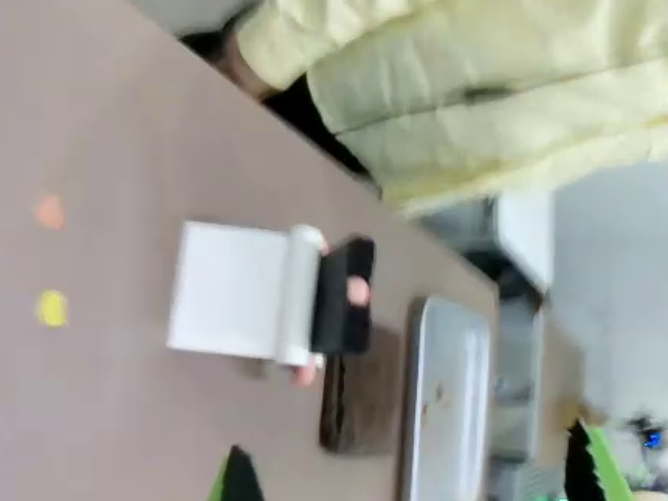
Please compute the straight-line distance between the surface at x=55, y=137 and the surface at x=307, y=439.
The surface at x=55, y=137 and the surface at x=307, y=439 are 39.2 centimetres apart.

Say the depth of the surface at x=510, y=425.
The camera's distance to the surface at x=510, y=425 comes out to 328.1 centimetres.

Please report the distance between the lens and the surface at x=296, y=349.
The surface at x=296, y=349 appears at a camera distance of 42.1 centimetres.

